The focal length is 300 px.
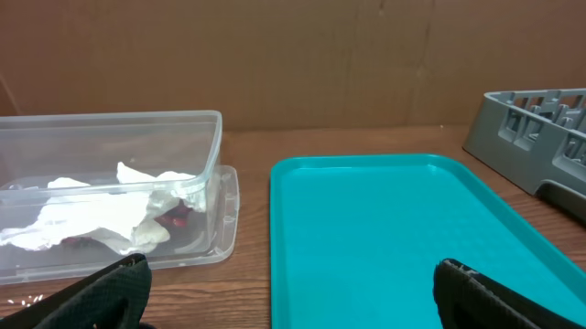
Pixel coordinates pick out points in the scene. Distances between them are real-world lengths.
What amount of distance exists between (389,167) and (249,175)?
22.5cm

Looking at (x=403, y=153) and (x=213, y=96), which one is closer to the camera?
(x=403, y=153)

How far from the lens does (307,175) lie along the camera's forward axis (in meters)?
0.46

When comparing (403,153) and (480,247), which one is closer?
(480,247)

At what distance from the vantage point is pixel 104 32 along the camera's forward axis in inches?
19.67

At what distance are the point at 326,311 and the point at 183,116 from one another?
300 mm

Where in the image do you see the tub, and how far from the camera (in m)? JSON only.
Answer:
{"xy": [197, 219], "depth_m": 0.294}

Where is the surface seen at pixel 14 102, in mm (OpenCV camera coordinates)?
(-521, -118, 548)

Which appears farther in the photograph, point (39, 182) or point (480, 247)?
point (39, 182)

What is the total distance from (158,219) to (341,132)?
1.347 feet

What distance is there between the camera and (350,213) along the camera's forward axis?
1.257 ft

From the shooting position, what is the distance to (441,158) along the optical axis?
1.574ft

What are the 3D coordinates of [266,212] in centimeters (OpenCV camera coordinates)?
(-3.5, 6.0, 38.5)

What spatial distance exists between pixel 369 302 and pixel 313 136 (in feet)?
1.20

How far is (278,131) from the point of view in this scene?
0.61 metres

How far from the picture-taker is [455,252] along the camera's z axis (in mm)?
326

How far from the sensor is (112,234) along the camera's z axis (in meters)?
0.29

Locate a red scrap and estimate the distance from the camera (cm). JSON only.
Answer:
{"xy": [176, 217], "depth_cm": 28.6}

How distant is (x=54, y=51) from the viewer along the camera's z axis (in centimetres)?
50.8
